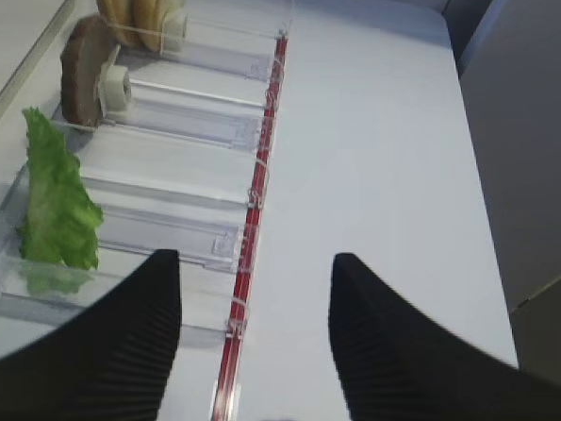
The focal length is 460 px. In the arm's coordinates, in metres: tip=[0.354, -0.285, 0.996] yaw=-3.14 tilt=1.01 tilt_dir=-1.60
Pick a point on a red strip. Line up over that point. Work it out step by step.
Red strip: pixel (233, 345)
Where the gripper would land: (240, 415)
Gap right in the image ≈ -0.006 m
Gap up in the image ≈ 0.041 m
Image right, in the arm's axes = (cos(yaw), sin(yaw)) = (cos(-3.14), sin(-3.14)) = (-1.000, -0.002)
Image up, in the arm's axes = (-sin(yaw), cos(yaw)) = (0.002, -1.000)
Move = gap right * image right + gap up * image up = -0.006 * (-1.000, -0.002) + 0.041 * (0.002, -1.000) = (0.006, -0.041) m
Goal = tip + move = (0.354, -0.285) + (0.006, -0.041) = (0.360, -0.326) m
Length of the move = sqrt(0.006^2 + (-0.041)^2) = 0.041 m
Already lined up (within 0.02 m)? 0.041 >= 0.02, so no
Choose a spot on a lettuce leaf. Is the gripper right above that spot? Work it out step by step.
Lettuce leaf: pixel (63, 218)
Where the gripper would land: (240, 415)
Gap right in the image ≈ -0.110 m
Gap up in the image ≈ 0.091 m
Image right, in the arm's axes = (cos(yaw), sin(yaw)) = (cos(-3.14), sin(-3.14)) = (-1.000, -0.002)
Image up, in the arm's axes = (-sin(yaw), cos(yaw)) = (0.002, -1.000)
Move = gap right * image right + gap up * image up = -0.110 * (-1.000, -0.002) + 0.091 * (0.002, -1.000) = (0.110, -0.091) m
Goal = tip + move = (0.354, -0.285) + (0.110, -0.091) = (0.464, -0.376) m
Length of the move = sqrt(0.110^2 + (-0.091)^2) = 0.143 m
Lined up (within 0.02 m)? 0.143 >= 0.02, so no
